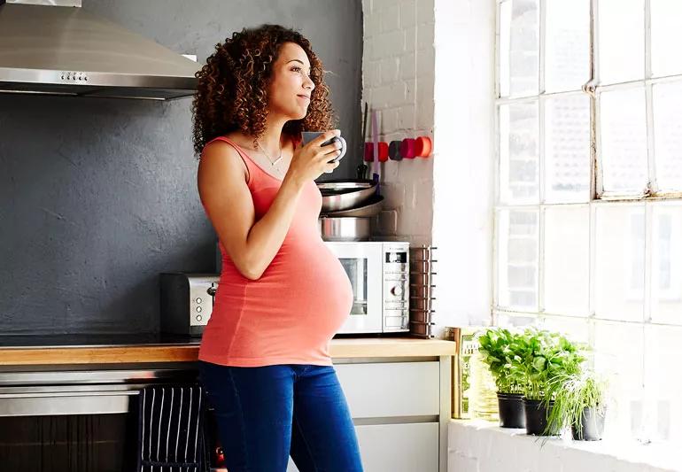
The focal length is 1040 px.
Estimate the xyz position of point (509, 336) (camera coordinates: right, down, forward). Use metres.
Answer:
(0.51, 0.30, 3.12)

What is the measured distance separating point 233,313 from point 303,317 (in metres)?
0.16

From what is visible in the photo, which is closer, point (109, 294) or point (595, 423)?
point (595, 423)

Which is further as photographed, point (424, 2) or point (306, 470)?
point (424, 2)

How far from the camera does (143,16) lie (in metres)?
3.67

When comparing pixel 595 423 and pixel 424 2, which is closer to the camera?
pixel 595 423

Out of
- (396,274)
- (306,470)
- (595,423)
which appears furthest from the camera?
(396,274)

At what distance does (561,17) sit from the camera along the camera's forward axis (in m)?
3.28

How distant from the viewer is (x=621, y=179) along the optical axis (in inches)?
120

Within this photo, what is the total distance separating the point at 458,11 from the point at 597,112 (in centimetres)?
69

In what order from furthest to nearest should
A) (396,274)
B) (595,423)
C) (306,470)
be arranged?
(396,274) → (595,423) → (306,470)

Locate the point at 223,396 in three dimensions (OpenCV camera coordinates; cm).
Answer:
(-27, 37, 241)

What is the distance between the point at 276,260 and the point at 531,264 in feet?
4.10

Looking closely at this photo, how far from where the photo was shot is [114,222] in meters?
3.60

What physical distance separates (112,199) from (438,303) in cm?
118

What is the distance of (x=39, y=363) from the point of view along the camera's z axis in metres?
2.88

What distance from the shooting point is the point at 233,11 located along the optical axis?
379cm

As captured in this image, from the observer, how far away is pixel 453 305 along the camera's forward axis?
139 inches

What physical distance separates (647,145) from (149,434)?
5.35 ft

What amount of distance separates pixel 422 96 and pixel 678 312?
1193mm

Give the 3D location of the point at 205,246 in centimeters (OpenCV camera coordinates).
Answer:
(-48, 4, 370)

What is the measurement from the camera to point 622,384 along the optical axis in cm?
298

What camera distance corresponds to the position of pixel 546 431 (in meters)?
3.00
